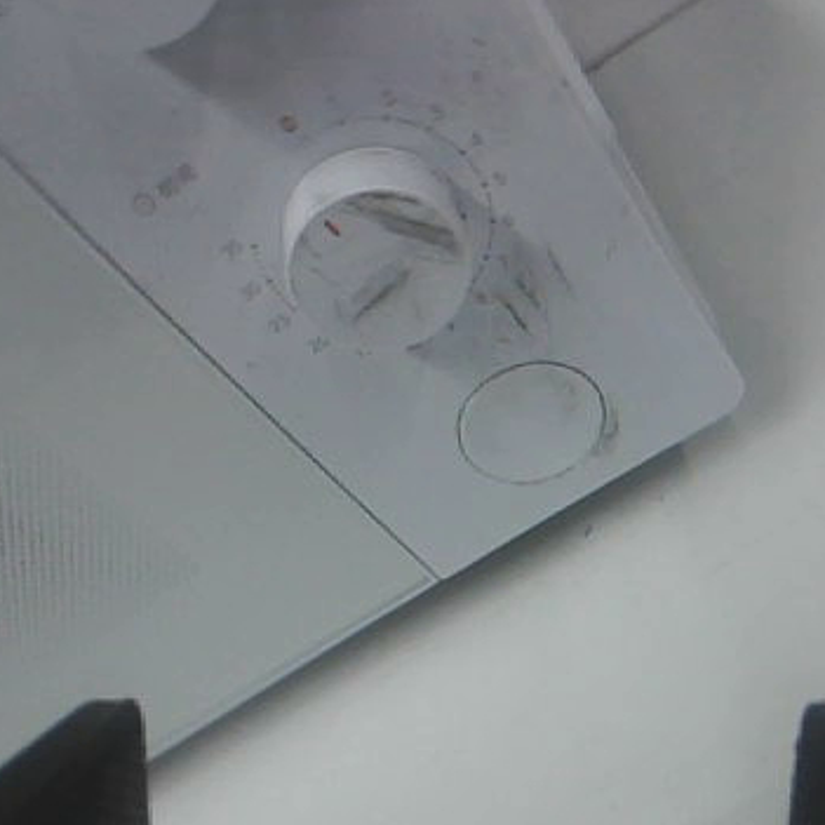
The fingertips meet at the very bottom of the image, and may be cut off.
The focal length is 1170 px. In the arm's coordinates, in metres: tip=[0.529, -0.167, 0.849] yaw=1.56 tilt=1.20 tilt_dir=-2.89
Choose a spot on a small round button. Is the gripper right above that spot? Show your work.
Small round button: at (532, 419)
Going straight down, the gripper lands: below the image
Gap right in the image: about -0.031 m
Gap up in the image: about 0.140 m
Image right, in the arm's axes = (cos(yaw), sin(yaw)) = (cos(1.56), sin(1.56)) = (0.011, 1.000)
Image up, in the arm's axes = (-sin(yaw), cos(yaw)) = (-1.000, 0.011)
Move = gap right * image right + gap up * image up = -0.031 * (0.011, 1.000) + 0.140 * (-1.000, 0.011) = (-0.140, -0.029) m
Goal = tip + move = (0.529, -0.167) + (-0.140, -0.029) = (0.389, -0.196) m
Distance to move = sqrt((-0.140)^2 + (-0.029)^2) = 0.143 m
Lined up (within 0.02 m)? 0.143 >= 0.02, so no
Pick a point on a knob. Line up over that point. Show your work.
Knob: at (381, 264)
Going straight down, the gripper lands: below the image
Gap right in the image: about -0.028 m
Gap up in the image: about 0.126 m
Image right, in the arm's axes = (cos(yaw), sin(yaw)) = (cos(1.56), sin(1.56)) = (0.011, 1.000)
Image up, in the arm's axes = (-sin(yaw), cos(yaw)) = (-1.000, 0.011)
Move = gap right * image right + gap up * image up = -0.028 * (0.011, 1.000) + 0.126 * (-1.000, 0.011) = (-0.126, -0.027) m
Goal = tip + move = (0.529, -0.167) + (-0.126, -0.027) = (0.403, -0.194) m
Distance to move = sqrt((-0.126)^2 + (-0.027)^2) = 0.129 m
Already lined up (within 0.02 m)? 0.129 >= 0.02, so no
